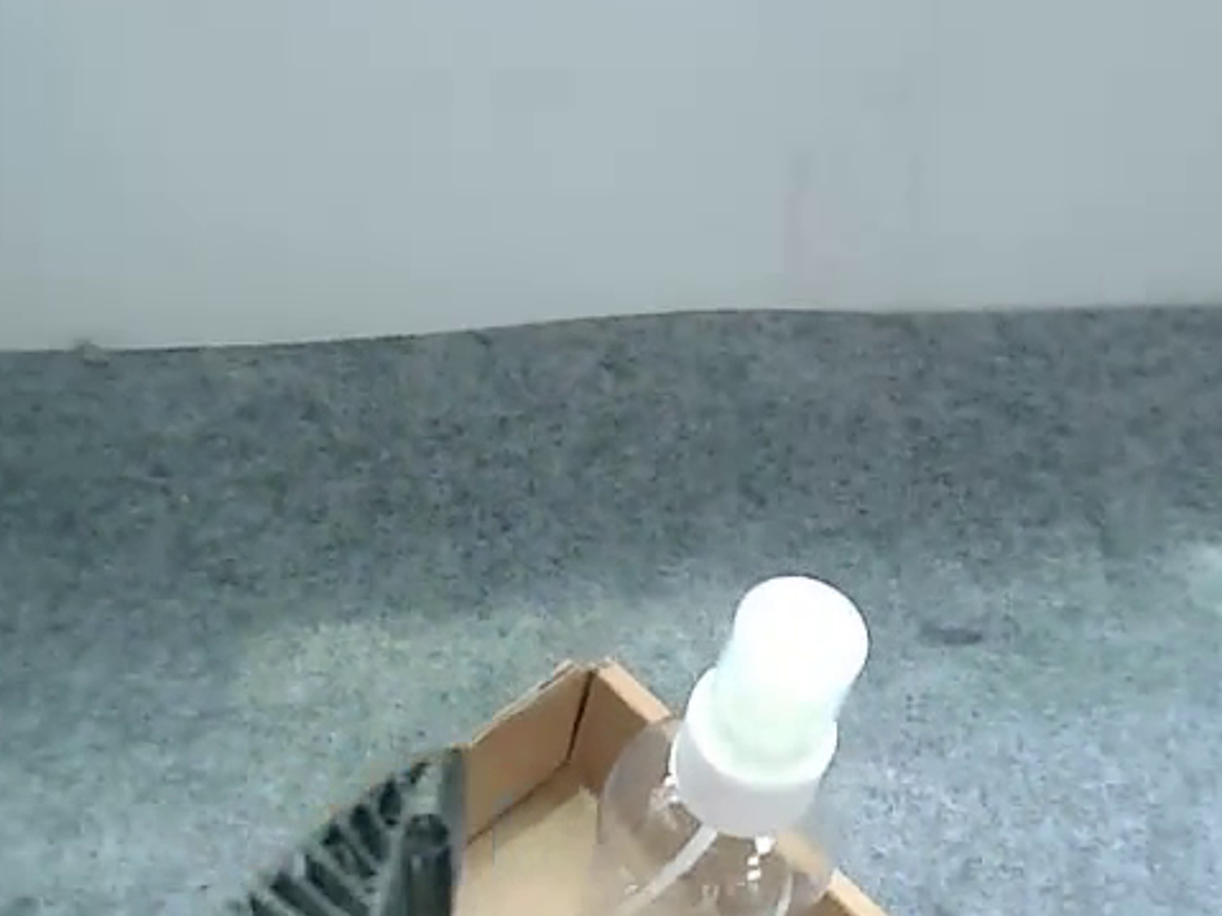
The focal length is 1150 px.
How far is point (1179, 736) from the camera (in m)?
0.319
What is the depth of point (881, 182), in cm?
36.9
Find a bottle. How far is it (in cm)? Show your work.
Location: (695, 891)
Opposite edges: (600, 797), (821, 836)
Apparent size = sqrt((821 - 600)^2 + (836 - 797)^2) = 224 px
Actual size ≈ 3.9 cm
Depth = focal length * actual size / apparent size = 1150 * 3.9 / 224 = 20.0 cm
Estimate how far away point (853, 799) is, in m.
0.303
